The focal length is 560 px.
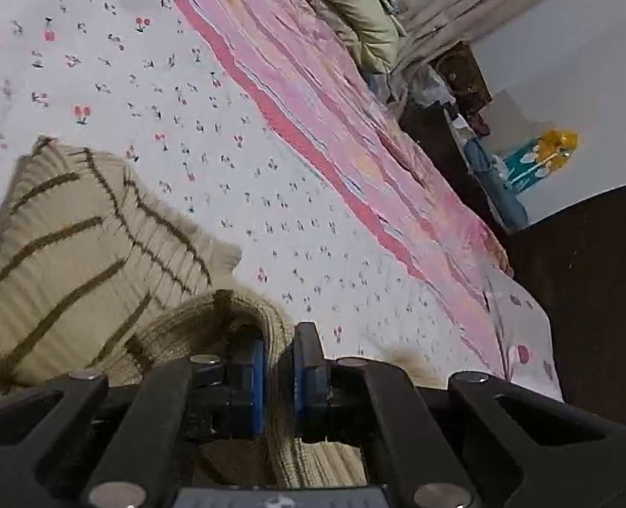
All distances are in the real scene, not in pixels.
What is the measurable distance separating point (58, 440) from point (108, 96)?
339 millimetres

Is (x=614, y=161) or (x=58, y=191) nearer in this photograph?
(x=58, y=191)

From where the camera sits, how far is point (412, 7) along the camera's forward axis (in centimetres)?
201.0

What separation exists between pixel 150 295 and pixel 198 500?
0.245 meters

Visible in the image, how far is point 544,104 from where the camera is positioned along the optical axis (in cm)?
216.8

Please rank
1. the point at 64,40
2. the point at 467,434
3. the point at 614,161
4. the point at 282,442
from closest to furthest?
the point at 467,434, the point at 282,442, the point at 64,40, the point at 614,161

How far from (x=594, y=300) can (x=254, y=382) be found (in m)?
1.589

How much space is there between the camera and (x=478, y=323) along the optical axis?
1.088 meters

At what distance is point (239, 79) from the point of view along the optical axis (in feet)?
1.956

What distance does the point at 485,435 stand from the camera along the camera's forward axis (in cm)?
8.1

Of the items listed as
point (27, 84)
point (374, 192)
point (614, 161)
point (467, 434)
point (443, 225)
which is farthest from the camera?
point (614, 161)

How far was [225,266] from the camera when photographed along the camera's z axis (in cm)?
39.3

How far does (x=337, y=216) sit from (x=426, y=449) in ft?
1.919

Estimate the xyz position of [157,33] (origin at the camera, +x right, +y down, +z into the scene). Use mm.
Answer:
(-137, -194, 450)

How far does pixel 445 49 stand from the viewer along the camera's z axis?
2155 millimetres

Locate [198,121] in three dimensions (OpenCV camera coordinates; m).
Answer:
(-0.102, -0.117, 0.477)

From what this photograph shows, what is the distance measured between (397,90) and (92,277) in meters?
2.066

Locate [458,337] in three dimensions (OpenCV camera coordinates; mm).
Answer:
(244, 143, 907)

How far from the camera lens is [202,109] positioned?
488 millimetres

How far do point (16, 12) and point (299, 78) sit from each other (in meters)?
0.536

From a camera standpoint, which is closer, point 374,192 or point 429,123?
point 374,192

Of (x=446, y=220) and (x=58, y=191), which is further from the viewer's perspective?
(x=446, y=220)

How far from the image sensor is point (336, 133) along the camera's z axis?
0.813 meters
